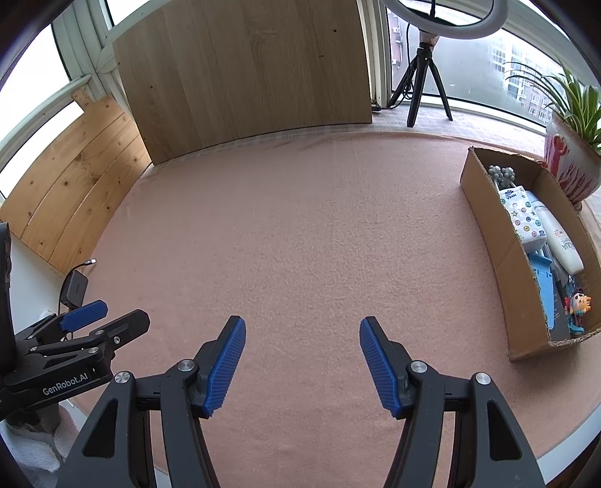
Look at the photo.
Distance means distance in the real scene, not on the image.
Work out how far the point at (211,256) is from the point at (136,108).
47.9 centimetres
Report the depth value at the point at (337,243).
24.7 centimetres
So how far away from us is the point at (181,269) in this picture?
27.0 centimetres
Would the point at (409,378) be farther from the viewpoint than the point at (303,292)?
no
So how far is the point at (181,269) from the point at (303,292)?
16.5 centimetres
Tell me: the point at (211,256) or the point at (366,383), which is nearer the camera?
the point at (366,383)
depth from camera for the point at (136,108)
36.4 centimetres
